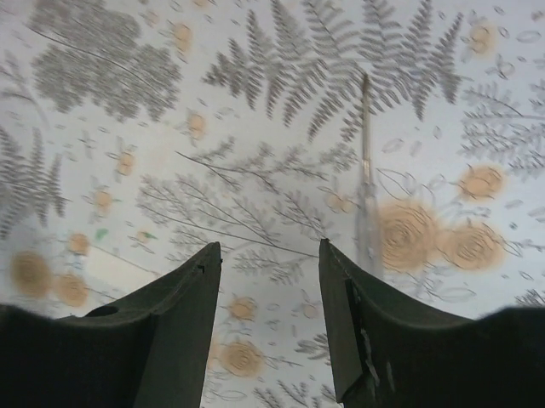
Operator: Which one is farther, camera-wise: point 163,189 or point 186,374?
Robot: Point 163,189.
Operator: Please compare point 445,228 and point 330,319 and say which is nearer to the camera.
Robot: Point 330,319.
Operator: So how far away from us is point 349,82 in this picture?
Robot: Approximately 20.4 centimeters.
